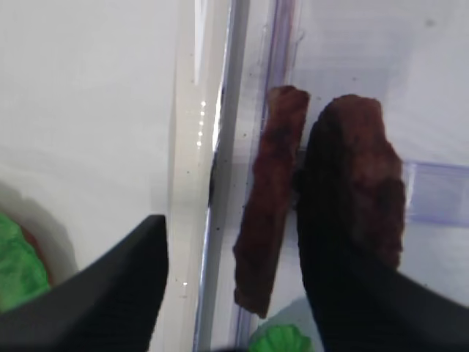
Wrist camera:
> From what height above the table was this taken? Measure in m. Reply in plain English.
The camera is at 0.194m.
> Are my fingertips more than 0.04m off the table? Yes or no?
Yes.
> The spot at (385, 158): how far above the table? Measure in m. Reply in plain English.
Its height is 0.088m.
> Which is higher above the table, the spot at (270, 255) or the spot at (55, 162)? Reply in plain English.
It's the spot at (270, 255).
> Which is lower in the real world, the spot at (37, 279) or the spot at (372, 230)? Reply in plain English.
It's the spot at (37, 279).
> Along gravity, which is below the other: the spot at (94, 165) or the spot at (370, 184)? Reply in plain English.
It's the spot at (94, 165).
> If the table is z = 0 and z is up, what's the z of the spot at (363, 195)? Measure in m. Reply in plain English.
It's 0.093m up.
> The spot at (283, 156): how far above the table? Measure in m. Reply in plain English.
It's 0.086m up.
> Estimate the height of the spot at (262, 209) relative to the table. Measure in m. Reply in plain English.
Its height is 0.092m.
